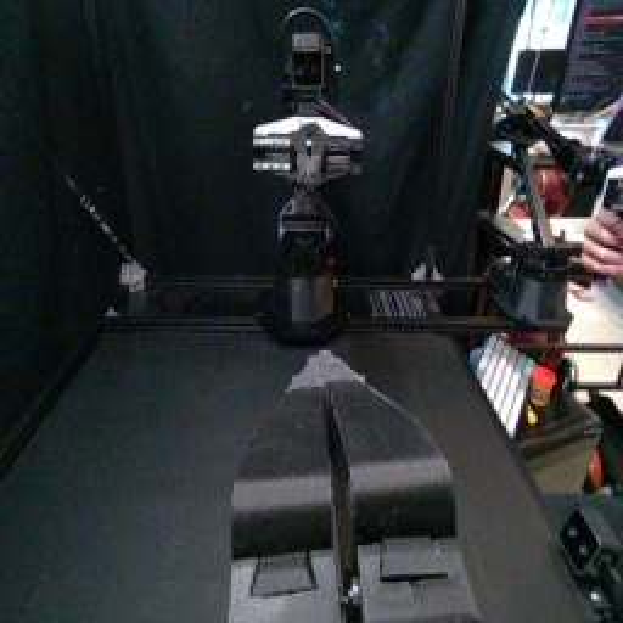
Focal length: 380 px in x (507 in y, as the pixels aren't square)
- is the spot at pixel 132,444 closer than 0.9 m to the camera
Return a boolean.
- True
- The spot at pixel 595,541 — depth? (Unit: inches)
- 16.1 in
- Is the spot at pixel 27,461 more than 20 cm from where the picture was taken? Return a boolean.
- True
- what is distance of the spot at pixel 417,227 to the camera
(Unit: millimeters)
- 960 mm
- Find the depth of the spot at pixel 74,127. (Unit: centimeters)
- 70.8 cm
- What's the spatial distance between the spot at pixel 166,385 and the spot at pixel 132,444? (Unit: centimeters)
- 10.9 cm
